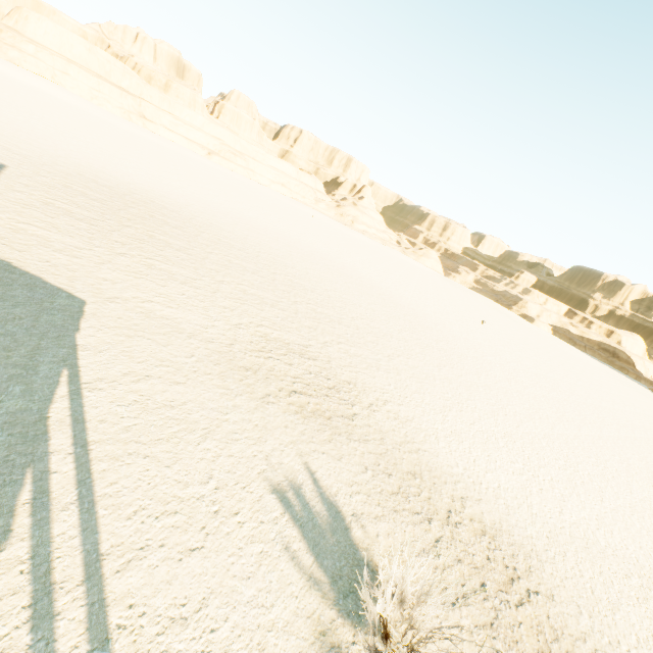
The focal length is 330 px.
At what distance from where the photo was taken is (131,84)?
68438 mm

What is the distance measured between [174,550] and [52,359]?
4.53 metres

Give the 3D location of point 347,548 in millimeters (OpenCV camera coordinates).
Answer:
(369, 3914, 5758)

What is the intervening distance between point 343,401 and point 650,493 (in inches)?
646

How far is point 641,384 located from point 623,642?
288 ft

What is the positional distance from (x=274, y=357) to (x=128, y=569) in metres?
6.72

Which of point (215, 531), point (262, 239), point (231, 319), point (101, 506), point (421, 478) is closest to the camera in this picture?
point (101, 506)

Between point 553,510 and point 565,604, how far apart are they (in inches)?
142

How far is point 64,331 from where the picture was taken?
7270 mm

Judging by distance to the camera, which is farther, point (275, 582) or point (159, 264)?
point (159, 264)

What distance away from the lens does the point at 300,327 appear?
13.6m

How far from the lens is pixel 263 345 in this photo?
10.8 m

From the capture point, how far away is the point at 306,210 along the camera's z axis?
7512 centimetres

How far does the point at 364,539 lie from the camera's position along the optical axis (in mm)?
6078

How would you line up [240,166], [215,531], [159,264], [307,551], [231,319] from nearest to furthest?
[215,531] < [307,551] < [231,319] < [159,264] < [240,166]

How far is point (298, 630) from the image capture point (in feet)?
14.4

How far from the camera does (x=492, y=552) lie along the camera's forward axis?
7.27 m

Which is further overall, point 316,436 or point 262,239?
point 262,239

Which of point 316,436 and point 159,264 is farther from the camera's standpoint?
point 159,264

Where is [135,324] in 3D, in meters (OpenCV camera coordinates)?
(-5.05, -0.04, 8.62)

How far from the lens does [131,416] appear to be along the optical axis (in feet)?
20.0

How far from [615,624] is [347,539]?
6504mm

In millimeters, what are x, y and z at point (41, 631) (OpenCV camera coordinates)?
(-2946, 3146, 3373)
